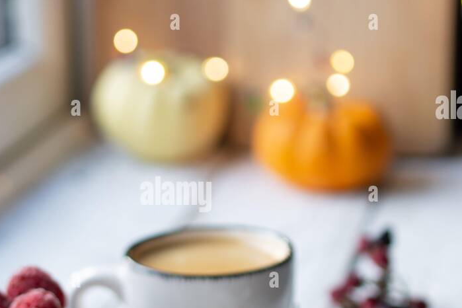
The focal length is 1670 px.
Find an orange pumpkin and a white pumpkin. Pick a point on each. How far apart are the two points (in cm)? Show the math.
Orange pumpkin: at (322, 143), depth ≈ 110.3 cm
White pumpkin: at (160, 109), depth ≈ 115.3 cm
Offset in the image plane ≈ 11.1 cm
Depth offset = 115.3 - 110.3 = 5.0 cm
Straight-line distance = √(offset in the image plane² + depth offset²) = √(11.1² + 5.0²) = 12.2 cm
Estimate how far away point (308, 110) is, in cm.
115.1
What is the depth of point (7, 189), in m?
1.08
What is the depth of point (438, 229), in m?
1.03
